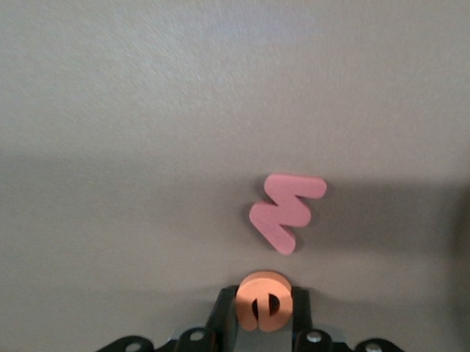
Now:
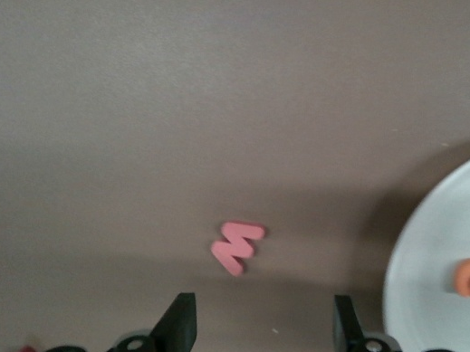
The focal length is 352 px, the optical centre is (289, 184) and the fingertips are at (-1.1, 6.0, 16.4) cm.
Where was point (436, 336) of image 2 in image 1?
out of view
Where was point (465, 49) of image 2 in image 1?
out of view
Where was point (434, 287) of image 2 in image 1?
out of view
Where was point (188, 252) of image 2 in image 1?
[215, 224]
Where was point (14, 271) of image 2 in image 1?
out of view
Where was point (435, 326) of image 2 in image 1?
out of view
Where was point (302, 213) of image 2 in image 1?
[381, 157]
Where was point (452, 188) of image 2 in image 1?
out of view
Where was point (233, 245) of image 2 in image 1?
[281, 208]
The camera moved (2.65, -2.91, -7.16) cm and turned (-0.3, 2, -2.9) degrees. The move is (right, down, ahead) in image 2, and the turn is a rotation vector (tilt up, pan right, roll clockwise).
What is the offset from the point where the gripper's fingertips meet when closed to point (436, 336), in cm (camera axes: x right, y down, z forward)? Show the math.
Same point in image 1: out of view, so can't triangulate
Estimated depth ≈ 23.0 cm
Right of the camera ≈ 9.8 cm
Down from the camera ≈ 10.1 cm
Offset = (right, down, depth) − fingertips = (9.8, 10.1, 23.0) − (-1.1, 6.0, 16.4) = (10.9, 4.1, 6.6) cm
Between the fingers? no
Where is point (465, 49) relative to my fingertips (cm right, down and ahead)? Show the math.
Same point in image 1: out of view, so can't triangulate
Estimated depth ≈ 21.1 cm
Right of the camera ≈ 10.7 cm
Down from the camera ≈ -8.2 cm
Offset = (right, down, depth) − fingertips = (10.7, -8.2, 21.1) − (-1.1, 6.0, 16.4) = (11.8, -14.2, 4.7) cm
Between the fingers? no
